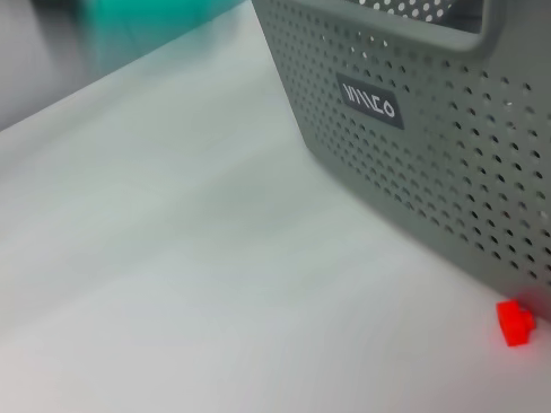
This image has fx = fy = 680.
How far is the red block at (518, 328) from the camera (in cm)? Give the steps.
Physical size: about 2.1 cm
Edges: (511, 301), (523, 344)
Size in pixels = sqrt((523 - 511)^2 + (344 - 301)^2) = 45 px
Distance from the camera = focal length * physical size / size in pixels = 680 * 2.1 / 45 = 31.7 cm
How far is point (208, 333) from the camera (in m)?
0.421
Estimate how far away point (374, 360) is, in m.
0.360
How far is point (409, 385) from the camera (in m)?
0.340
